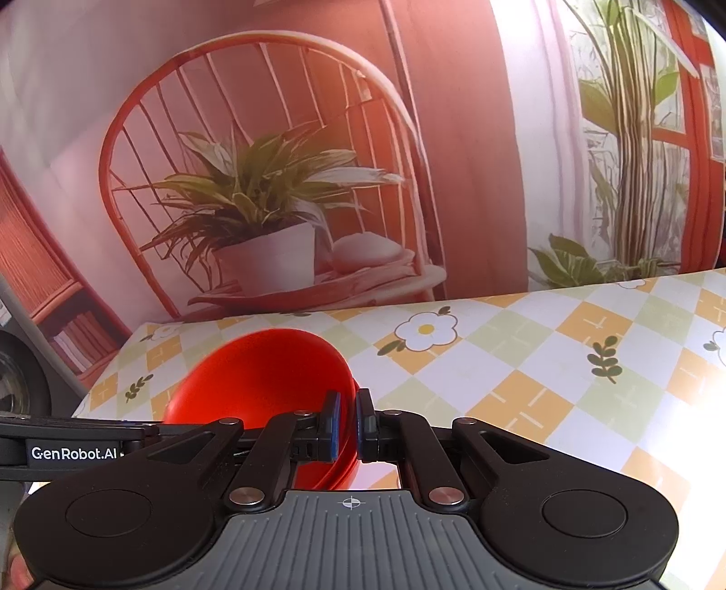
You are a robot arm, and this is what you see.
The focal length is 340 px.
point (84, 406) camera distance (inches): 13.7
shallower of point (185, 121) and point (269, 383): point (269, 383)
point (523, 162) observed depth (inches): 12.4
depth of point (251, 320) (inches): 15.6
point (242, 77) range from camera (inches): 10.4
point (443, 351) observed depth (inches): 10.4
